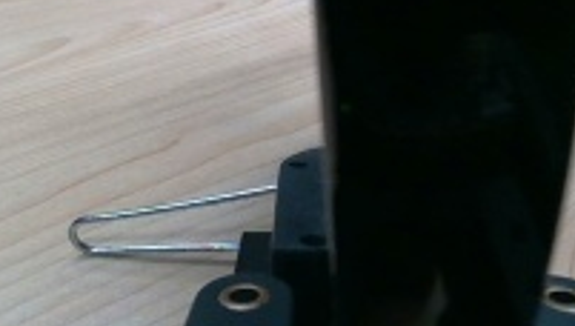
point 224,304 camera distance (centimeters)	7.5
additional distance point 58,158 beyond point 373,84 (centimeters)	16.5
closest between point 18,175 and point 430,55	point 430,55
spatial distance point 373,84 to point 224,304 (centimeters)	3.9
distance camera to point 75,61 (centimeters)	26.4
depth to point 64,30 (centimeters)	28.7
